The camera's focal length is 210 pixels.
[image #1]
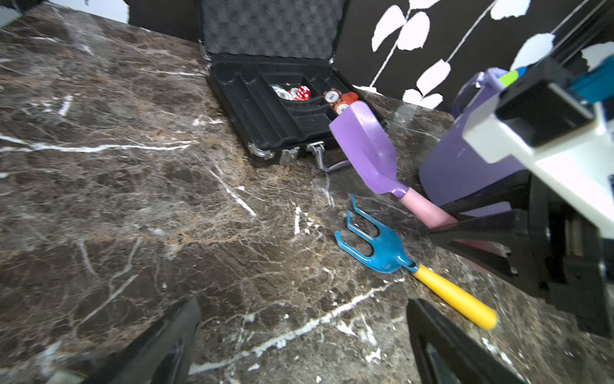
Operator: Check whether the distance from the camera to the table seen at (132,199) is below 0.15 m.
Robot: no
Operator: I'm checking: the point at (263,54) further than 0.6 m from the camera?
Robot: no
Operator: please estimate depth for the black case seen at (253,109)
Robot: about 0.338 m
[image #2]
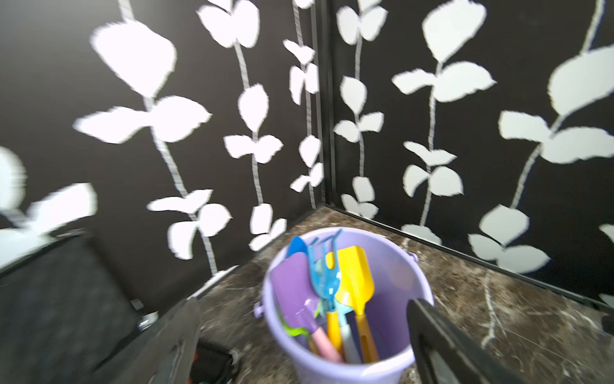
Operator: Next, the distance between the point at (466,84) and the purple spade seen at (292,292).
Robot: about 0.532 m
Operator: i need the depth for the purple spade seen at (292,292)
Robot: about 0.311 m
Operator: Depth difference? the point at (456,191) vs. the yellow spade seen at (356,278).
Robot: about 0.195 m
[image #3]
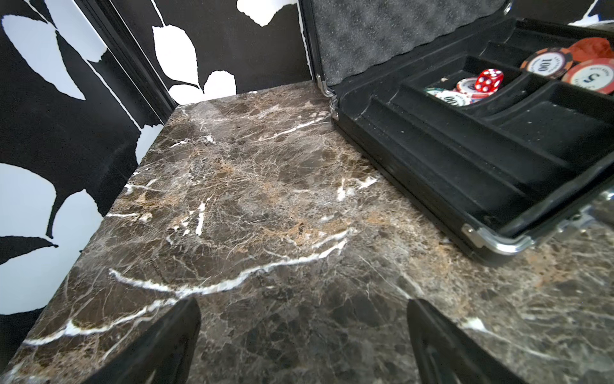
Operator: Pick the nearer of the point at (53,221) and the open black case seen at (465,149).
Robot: the open black case seen at (465,149)
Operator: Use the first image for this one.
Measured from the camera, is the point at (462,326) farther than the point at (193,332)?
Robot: yes
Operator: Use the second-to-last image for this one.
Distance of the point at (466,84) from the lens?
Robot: about 0.465 m
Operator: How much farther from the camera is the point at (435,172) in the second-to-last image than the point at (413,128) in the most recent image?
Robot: 0.352 m
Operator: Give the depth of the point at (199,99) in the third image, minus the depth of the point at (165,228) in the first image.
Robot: 0.209 m
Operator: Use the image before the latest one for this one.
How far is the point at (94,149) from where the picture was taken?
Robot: about 0.344 m
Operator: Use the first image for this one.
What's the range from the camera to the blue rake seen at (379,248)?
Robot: about 0.278 m
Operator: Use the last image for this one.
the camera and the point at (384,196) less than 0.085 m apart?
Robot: no
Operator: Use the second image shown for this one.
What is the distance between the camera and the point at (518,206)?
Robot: about 0.480 m
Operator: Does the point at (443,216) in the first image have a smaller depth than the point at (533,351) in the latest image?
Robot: no
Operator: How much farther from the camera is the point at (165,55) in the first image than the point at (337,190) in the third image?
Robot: 0.175 m
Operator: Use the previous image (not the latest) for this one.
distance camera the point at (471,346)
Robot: about 0.063 m
